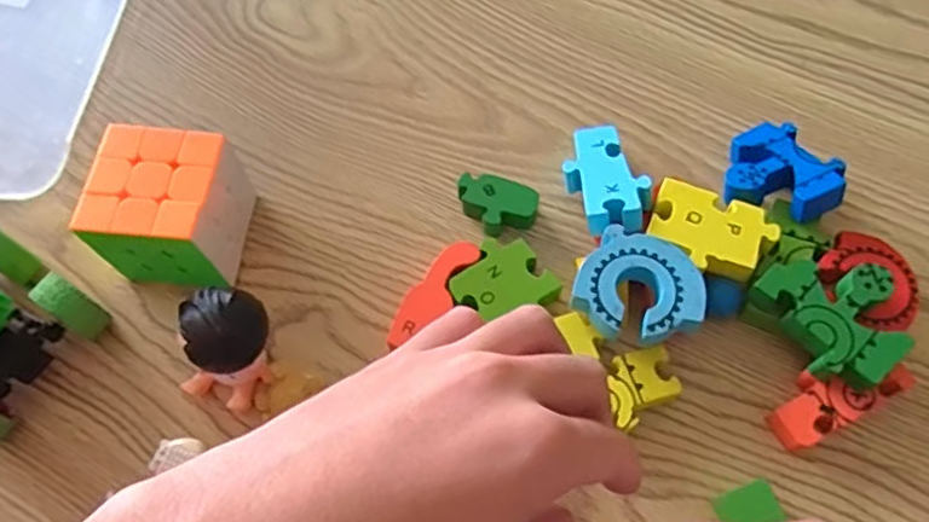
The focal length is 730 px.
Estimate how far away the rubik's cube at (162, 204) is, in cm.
34.7
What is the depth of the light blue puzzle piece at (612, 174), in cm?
35.6
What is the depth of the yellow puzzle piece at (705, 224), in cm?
34.0
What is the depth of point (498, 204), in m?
0.36
